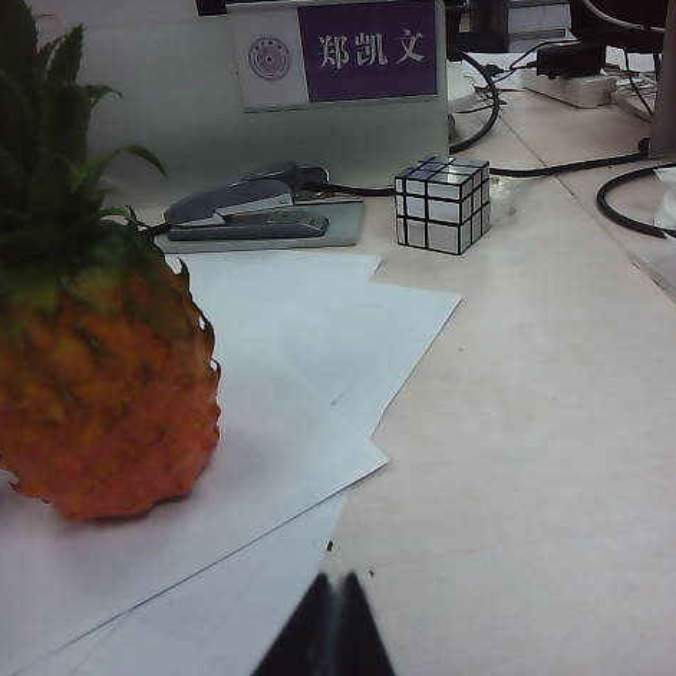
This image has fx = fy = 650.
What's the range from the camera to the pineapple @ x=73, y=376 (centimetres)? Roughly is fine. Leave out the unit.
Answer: 25
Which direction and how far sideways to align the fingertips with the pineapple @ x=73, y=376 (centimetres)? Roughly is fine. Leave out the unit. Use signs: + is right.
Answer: -11
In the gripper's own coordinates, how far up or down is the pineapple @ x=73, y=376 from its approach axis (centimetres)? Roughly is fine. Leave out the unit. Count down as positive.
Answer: 6
